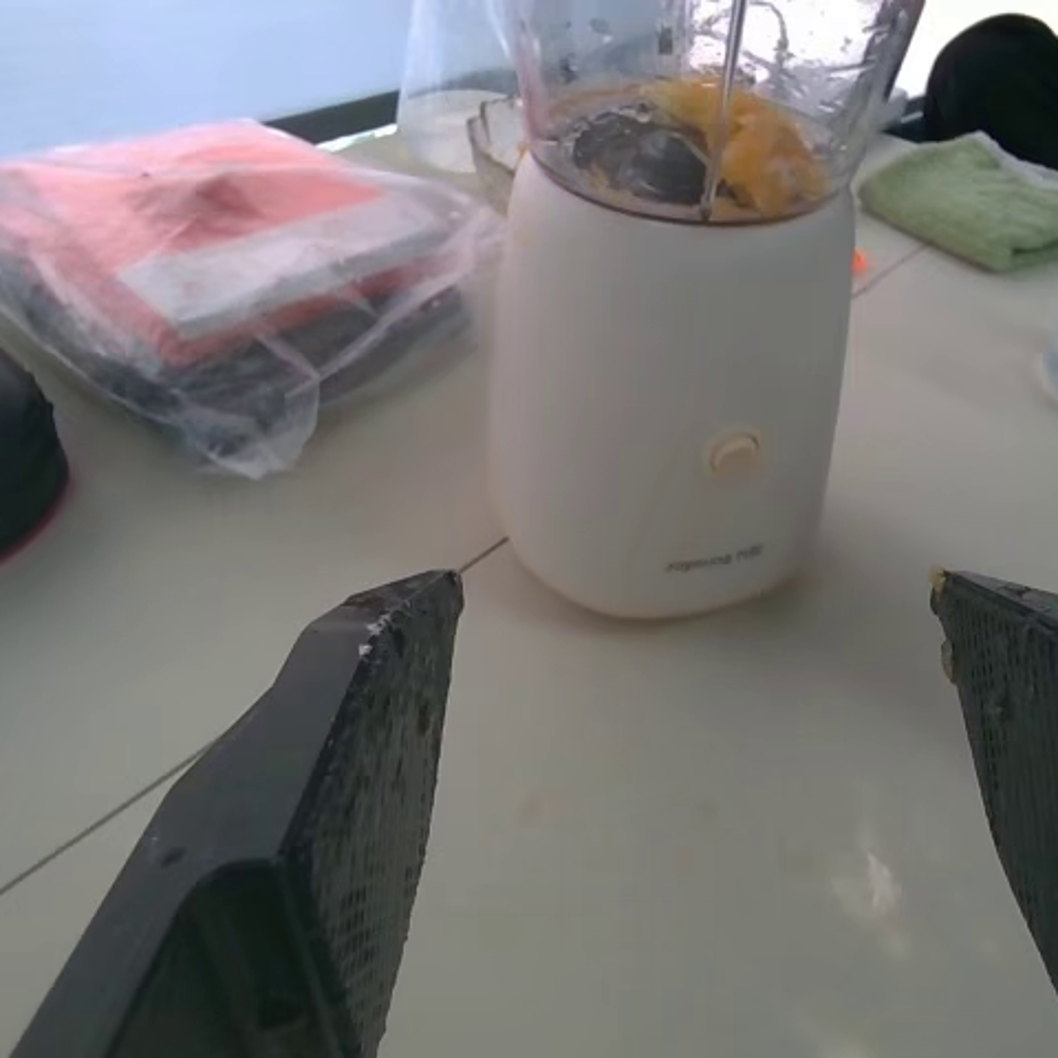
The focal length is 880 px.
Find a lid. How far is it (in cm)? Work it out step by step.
Position in the image: (730, 142)
Edges: (525, 111), (878, 111)
Apparent span = 878 − 525 = 353 px
Physical span ≈ 10.2 cm
Distance = focal length × physical span / apparent span = 880 × 10.2 / 353 = 25.4 cm
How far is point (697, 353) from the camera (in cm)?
25.8
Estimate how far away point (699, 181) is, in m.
0.241
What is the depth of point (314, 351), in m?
0.374
